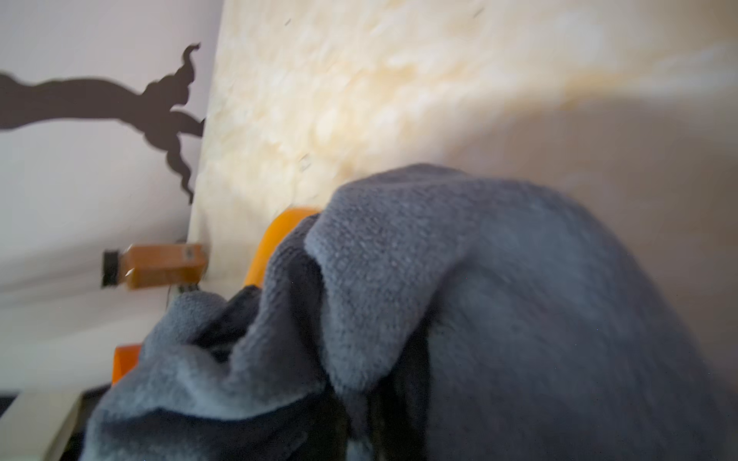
How far into the scene is point <118, 30>, counting from the camera in centimeters? Roughly 35.7 cm
Length of the straight line joining point <118, 30> and point <333, 141> in centimeters? Roughly 41.0 cm
Estimate the distance from the camera to point <333, 141>. Use centimeters. Roughly 18.5 cm
What's the camera depth reading for point <92, 27> in centimeters? Roughly 34.1 cm
Quick one: depth of point <533, 87> in centimeters? Roughly 10.1 cm
How far off is point <209, 63> from whoever took this picture in centimeters? Roughly 43.4 cm
